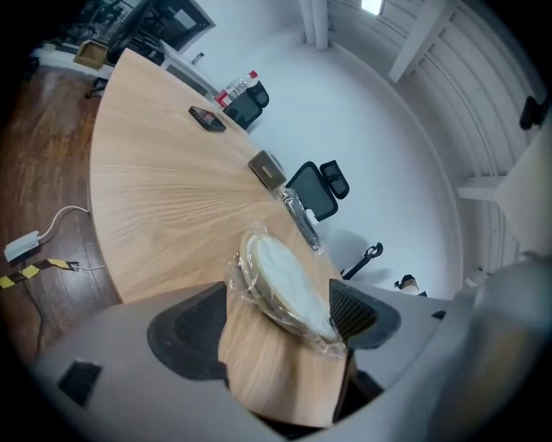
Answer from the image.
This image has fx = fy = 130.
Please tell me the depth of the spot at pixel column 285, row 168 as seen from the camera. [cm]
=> 154.4cm
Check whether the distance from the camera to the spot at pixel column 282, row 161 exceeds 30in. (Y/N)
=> Y
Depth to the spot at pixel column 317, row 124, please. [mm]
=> 1346mm
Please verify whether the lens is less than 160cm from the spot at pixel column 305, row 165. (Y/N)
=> Y
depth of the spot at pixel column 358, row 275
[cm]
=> 156.3cm
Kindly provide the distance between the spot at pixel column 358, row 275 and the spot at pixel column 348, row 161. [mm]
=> 1515mm
